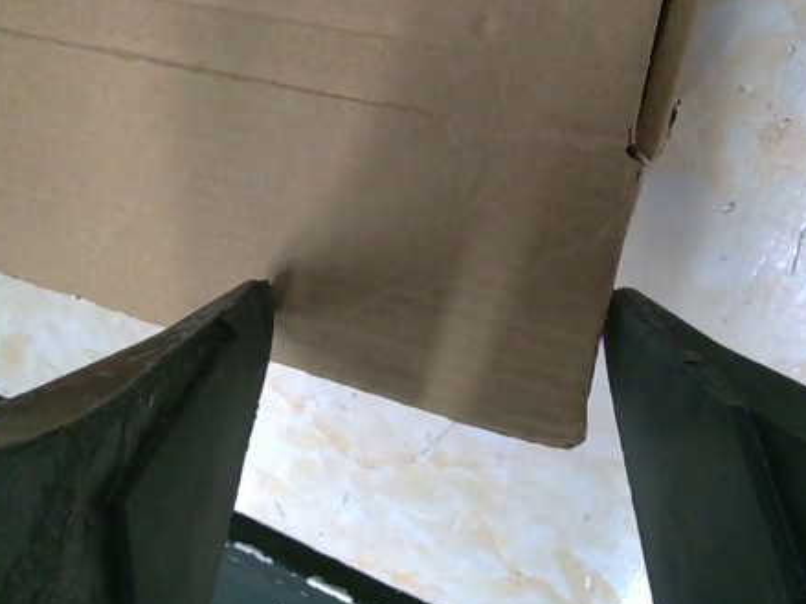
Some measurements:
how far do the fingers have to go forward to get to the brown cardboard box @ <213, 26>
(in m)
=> 0.044 meters along the approach axis.
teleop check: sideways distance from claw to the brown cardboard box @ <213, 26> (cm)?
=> 4.5 centimeters left, approximately.
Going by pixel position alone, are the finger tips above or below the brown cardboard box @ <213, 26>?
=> The finger tips appear below the brown cardboard box @ <213, 26> in the frame.
